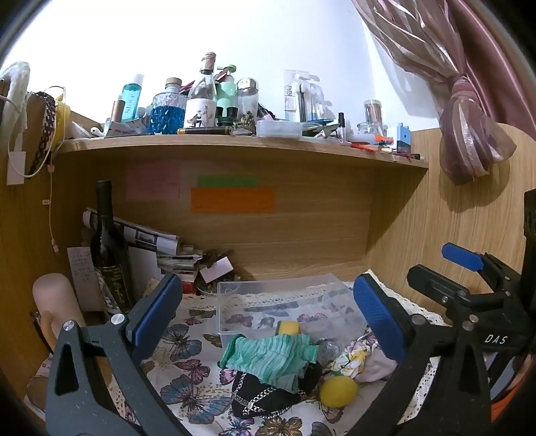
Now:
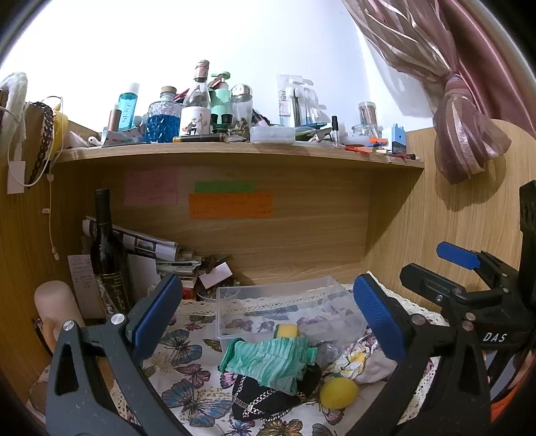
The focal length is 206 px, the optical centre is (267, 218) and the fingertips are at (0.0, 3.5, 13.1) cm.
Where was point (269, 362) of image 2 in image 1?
[270, 360]
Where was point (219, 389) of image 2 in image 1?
[218, 385]
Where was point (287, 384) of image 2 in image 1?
[289, 382]
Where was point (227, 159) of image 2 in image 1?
[231, 153]
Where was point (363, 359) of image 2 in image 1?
[364, 358]
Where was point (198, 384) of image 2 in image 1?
[198, 380]
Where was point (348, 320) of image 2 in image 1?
[348, 318]
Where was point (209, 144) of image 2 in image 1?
[215, 137]
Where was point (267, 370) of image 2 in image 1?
[269, 368]
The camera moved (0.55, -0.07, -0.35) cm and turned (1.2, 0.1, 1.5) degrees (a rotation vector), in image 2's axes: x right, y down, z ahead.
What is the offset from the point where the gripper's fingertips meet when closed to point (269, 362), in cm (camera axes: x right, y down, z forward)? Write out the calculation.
Match in image 1: (270, 360)
Lens distortion: too large to triangulate
Depth by eye ≈ 19.3 cm
Right of the camera ≈ 0.2 cm
Down from the camera ≈ 16.4 cm
From the fingertips = (right, down, depth) - fingertips = (0.2, 16.4, 19.3) - (0.0, 3.5, 13.1) = (0.2, 12.9, 6.2) cm
Between the fingers? no
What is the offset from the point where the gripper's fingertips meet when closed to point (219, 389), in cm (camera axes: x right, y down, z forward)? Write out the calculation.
Match in image 1: (218, 385)
Lens distortion: too large to triangulate
Depth by eye ≈ 21.5 cm
Right of the camera ≈ -6.9 cm
Down from the camera ≈ 24.7 cm
From the fingertips = (right, down, depth) - fingertips = (-6.9, 24.7, 21.5) - (0.0, 3.5, 13.1) = (-6.9, 21.2, 8.4) cm
Between the fingers? no
